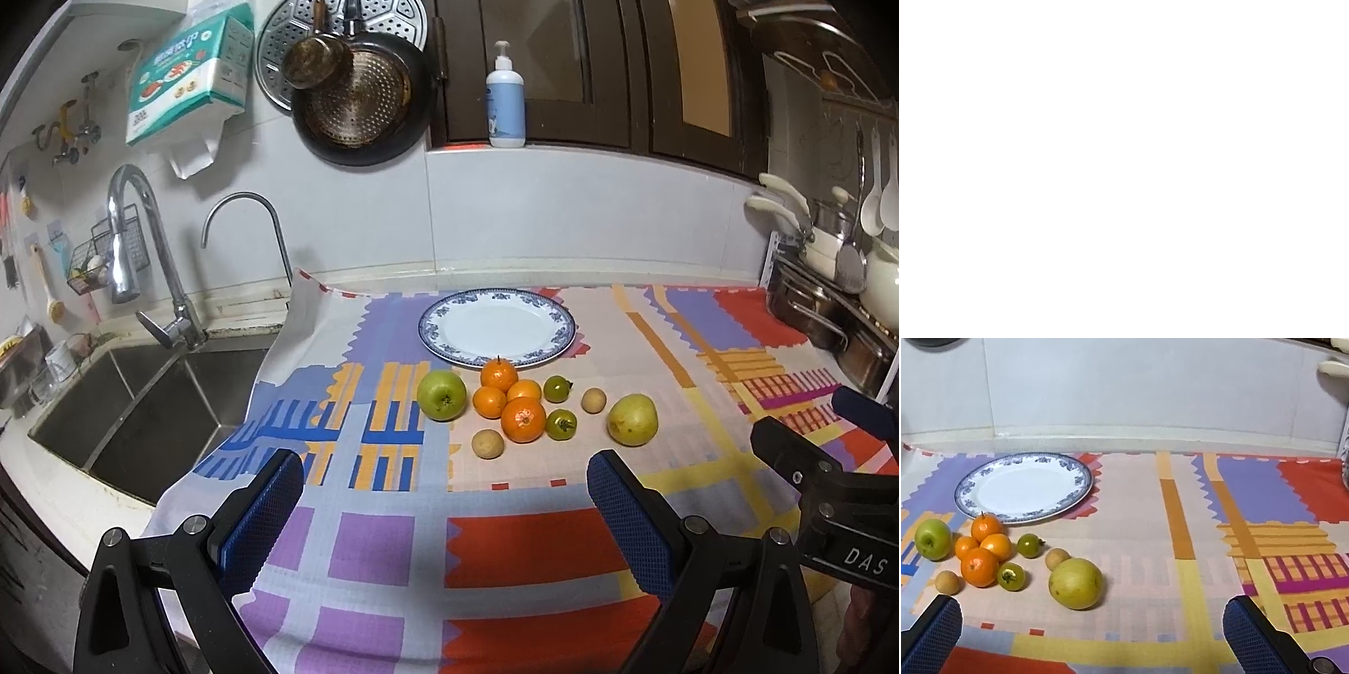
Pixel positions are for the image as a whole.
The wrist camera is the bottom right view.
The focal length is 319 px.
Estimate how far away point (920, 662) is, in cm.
7.5
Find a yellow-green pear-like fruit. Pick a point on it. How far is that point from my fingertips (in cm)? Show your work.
Where the fingertips would meet: pixel (1095, 589), depth ≈ 12.9 cm
Yellow-green pear-like fruit: pixel (1077, 583), depth ≈ 27.7 cm
Ahead = object depth − fingertip depth = 27.7 − 12.9 = 14.8 cm
Right of the fingertips ≈ -1.5 cm
Down from the fingertips ≈ 3.6 cm
Distance = √(ahead² + right² + down²) = √(14.8² + (-1.5)² + 3.6²) = 15.3 cm
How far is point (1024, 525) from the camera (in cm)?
41.6
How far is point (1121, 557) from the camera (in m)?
0.36
